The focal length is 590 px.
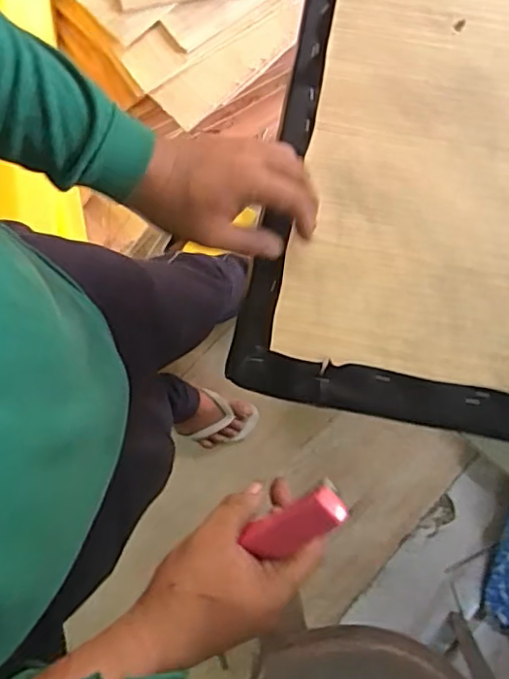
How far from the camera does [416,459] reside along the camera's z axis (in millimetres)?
1354

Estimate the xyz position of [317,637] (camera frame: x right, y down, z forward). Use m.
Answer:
(0.103, 0.433, 0.954)

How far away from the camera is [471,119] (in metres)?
0.514

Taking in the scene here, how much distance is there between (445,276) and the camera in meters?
0.516

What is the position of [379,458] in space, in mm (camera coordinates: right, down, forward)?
(291, 258, 1361)

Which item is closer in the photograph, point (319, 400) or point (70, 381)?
point (70, 381)

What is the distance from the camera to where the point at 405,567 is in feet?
4.416

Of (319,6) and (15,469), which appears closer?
(15,469)

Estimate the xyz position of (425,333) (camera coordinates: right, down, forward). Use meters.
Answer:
(0.155, -0.007, 0.517)

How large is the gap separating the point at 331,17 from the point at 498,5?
0.168 metres

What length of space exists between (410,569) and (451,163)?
1069 millimetres

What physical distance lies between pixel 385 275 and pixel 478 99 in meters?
0.194

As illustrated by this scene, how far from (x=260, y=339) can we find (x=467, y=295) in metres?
0.191

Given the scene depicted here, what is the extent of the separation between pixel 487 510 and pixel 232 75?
1076 mm

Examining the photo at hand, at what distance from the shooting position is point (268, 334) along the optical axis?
20.95 inches

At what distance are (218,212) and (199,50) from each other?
0.753 meters

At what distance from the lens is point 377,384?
518 mm

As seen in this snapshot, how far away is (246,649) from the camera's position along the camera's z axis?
4.430 ft

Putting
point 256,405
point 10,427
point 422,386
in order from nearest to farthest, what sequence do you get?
point 10,427 < point 422,386 < point 256,405

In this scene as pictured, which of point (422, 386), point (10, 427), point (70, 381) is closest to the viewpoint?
point (10, 427)

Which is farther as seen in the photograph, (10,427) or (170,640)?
(170,640)

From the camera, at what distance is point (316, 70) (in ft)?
1.764

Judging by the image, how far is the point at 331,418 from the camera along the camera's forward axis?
4.512ft
